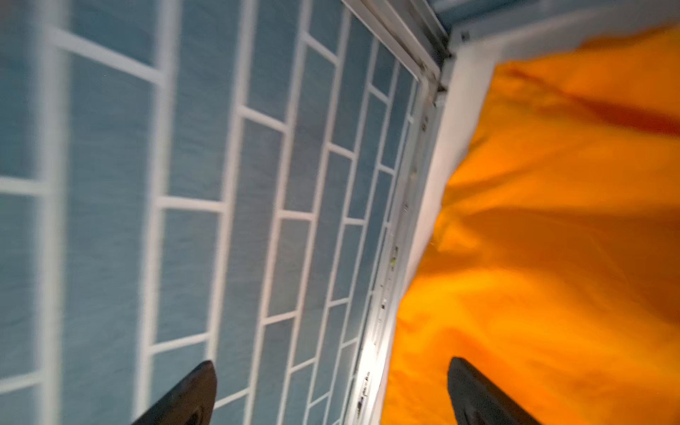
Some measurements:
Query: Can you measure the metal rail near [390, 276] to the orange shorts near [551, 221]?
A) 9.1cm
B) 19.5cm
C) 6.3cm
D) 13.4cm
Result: B
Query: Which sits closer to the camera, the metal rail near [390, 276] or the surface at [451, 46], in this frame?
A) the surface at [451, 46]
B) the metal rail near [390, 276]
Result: A
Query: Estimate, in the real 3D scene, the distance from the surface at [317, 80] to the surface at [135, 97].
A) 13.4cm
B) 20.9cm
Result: A
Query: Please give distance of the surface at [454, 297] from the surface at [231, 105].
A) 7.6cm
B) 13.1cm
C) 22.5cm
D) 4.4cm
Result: C
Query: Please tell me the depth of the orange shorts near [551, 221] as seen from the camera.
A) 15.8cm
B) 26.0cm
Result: A
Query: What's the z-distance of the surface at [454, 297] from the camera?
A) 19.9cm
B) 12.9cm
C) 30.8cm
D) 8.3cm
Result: A
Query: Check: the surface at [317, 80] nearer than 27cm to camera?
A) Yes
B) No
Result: A
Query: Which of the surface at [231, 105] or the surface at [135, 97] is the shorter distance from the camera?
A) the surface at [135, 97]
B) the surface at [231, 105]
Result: A
